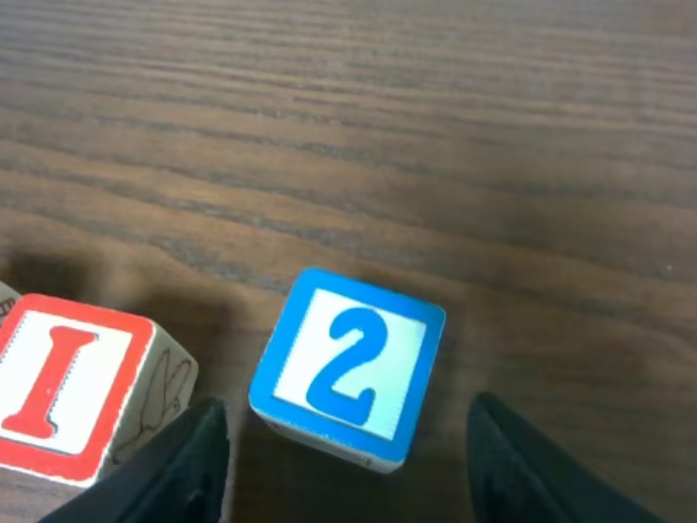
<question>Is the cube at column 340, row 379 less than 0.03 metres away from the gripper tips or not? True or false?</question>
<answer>True.</answer>
